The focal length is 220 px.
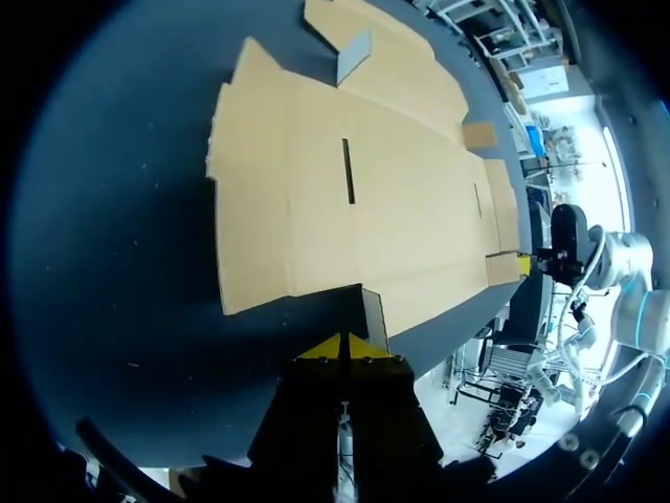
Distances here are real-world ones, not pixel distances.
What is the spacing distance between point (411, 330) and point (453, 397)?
2229 millimetres

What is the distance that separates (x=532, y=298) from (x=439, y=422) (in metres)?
1.72

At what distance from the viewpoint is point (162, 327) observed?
0.07 m

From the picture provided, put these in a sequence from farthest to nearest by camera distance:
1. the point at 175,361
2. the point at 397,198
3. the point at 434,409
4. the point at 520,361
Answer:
the point at 434,409 > the point at 520,361 > the point at 397,198 > the point at 175,361

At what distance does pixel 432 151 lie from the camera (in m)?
0.18

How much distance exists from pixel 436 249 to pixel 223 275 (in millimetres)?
161

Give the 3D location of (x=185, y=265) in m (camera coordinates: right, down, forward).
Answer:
(-0.072, 0.003, 0.081)

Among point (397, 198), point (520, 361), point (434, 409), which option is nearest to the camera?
point (397, 198)

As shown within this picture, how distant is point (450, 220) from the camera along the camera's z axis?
0.19m

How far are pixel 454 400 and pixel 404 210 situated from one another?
233.7 cm

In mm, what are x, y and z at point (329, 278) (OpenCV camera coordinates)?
(-9, 11, 122)

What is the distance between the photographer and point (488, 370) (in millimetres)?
1465

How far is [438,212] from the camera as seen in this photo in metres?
0.18

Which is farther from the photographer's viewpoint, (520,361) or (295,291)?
(520,361)

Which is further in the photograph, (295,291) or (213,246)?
(295,291)

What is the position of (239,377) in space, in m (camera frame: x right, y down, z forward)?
(-0.055, 0.062, 0.093)

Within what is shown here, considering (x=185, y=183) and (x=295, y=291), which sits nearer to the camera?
(x=185, y=183)

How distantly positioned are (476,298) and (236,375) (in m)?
0.26

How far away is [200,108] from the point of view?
0.08 metres

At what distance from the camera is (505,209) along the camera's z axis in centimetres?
25.3

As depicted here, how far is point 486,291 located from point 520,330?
101.9 centimetres

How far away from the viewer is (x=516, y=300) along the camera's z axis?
34.50 inches

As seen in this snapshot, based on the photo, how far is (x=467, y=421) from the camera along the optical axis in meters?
2.15
